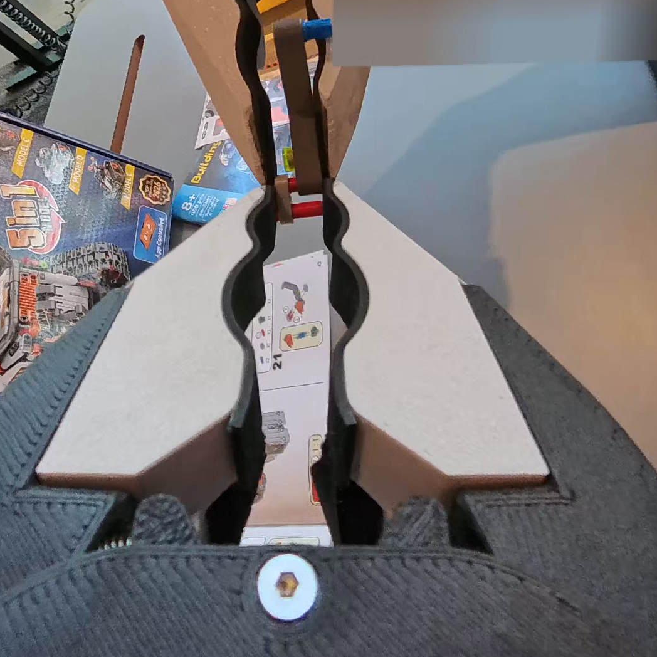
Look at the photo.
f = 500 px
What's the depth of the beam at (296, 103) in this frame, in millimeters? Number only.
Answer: 131
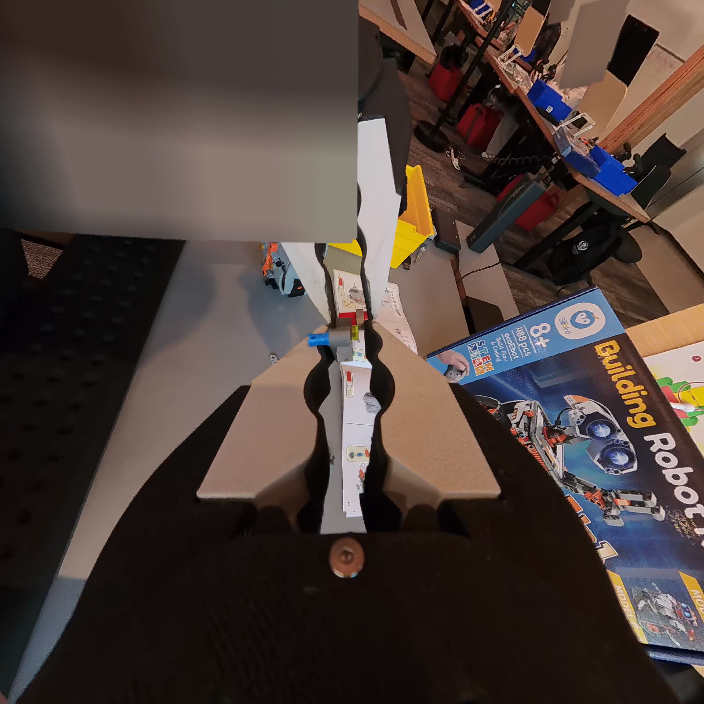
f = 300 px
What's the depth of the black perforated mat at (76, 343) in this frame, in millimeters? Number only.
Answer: 276
